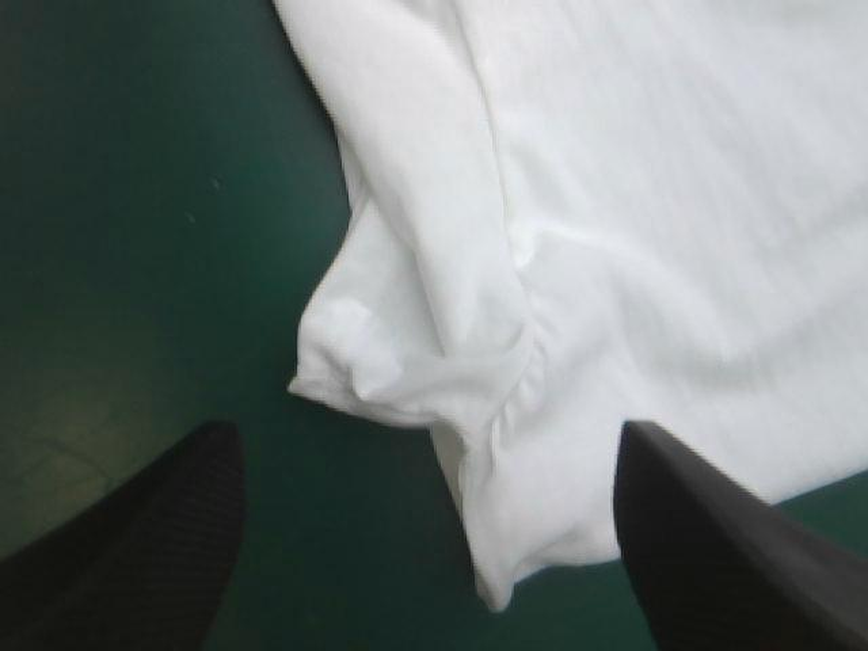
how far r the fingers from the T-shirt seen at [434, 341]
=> 0.106 metres
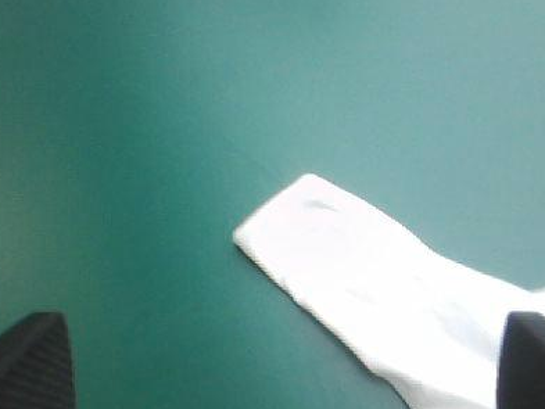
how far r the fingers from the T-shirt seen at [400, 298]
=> 0.254 metres
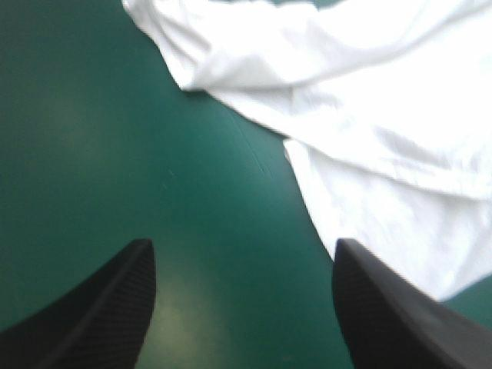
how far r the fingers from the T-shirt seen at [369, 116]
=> 0.232 metres
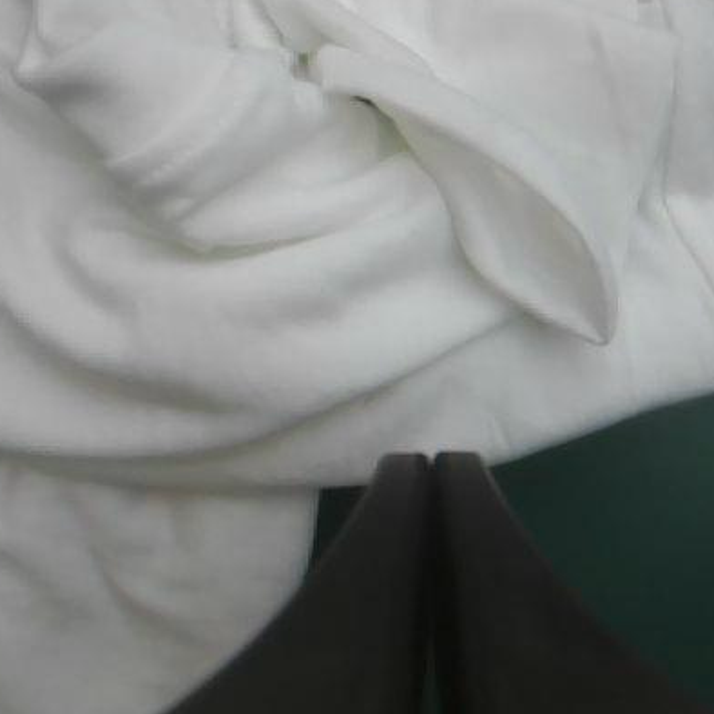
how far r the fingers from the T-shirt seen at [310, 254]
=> 0.065 metres
